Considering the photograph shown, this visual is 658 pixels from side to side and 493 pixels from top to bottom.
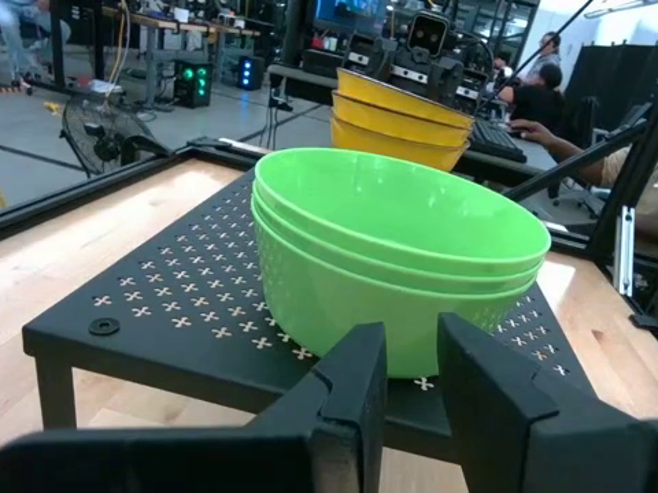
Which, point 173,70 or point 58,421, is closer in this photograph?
point 58,421

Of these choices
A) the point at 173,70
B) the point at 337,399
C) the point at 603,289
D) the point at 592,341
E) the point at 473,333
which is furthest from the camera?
the point at 173,70

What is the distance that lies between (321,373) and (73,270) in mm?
449

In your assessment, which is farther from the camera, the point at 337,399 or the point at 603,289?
the point at 603,289

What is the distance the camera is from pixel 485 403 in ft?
0.23

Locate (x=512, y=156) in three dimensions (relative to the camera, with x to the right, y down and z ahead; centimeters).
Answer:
(44.3, -21.7, 103.9)

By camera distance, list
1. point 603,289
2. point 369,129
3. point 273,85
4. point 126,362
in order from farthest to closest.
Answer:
point 273,85 → point 603,289 → point 369,129 → point 126,362

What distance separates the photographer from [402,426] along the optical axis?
0.15 meters

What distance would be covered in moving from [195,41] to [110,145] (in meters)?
2.81

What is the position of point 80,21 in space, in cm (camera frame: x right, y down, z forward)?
(-220.1, -200.5, 412.2)

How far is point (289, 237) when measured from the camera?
14.7 centimetres

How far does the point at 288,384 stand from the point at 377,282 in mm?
53

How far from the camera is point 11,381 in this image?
1.047ft

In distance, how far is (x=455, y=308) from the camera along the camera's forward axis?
0.14m

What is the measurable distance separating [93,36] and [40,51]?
0.49m

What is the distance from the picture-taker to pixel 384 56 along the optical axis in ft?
1.79

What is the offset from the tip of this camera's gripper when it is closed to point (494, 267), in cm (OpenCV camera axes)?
(3.2, -1.3, 2.7)

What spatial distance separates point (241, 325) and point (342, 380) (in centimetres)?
12.4

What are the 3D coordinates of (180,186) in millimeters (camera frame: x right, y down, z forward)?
(-227, -91, 703)

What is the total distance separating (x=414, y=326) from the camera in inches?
5.81

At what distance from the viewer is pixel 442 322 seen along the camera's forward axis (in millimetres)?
98

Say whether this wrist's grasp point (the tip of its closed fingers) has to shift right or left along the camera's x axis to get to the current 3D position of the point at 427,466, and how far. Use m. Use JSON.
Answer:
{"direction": "right", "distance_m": 0.050}

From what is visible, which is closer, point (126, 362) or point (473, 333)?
point (473, 333)

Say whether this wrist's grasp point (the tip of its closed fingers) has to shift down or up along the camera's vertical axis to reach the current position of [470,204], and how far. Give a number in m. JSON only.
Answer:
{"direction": "up", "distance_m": 0.041}

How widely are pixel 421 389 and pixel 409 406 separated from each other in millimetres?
11

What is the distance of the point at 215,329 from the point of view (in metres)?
0.18

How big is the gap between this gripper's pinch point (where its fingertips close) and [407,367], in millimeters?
64
